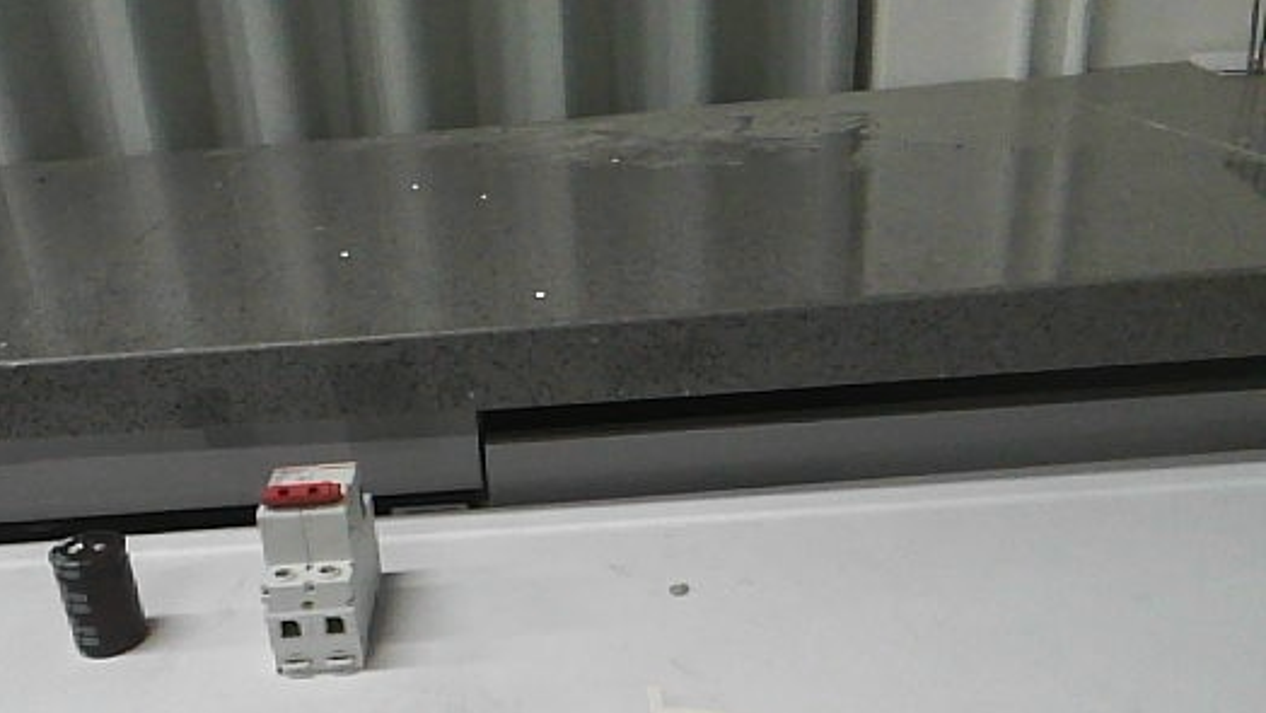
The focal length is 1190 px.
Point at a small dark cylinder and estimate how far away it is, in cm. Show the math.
Position in the image: (93, 569)
Edges: (83, 533), (115, 654)
Apparent size = √((115 - 83)² + (654 - 533)²) = 125 px
Physical size ≈ 5.2 cm
Depth = focal length · physical size / apparent size = 1190 · 5.2 / 125 = 49.5 cm
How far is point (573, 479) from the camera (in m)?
0.592
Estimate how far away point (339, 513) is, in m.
0.457
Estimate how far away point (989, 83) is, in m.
0.986
